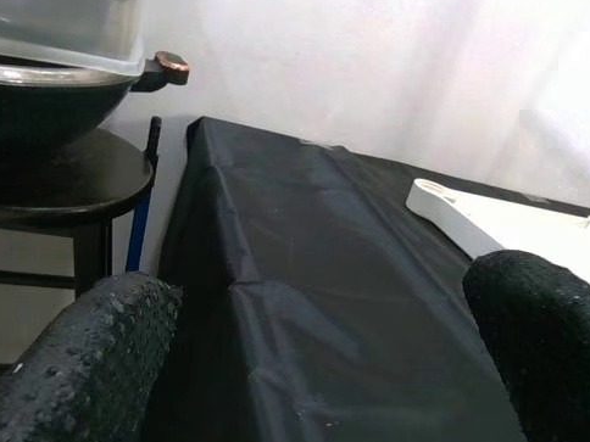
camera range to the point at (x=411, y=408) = 11 in.
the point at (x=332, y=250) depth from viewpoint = 18 in.
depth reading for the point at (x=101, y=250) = 21 in.
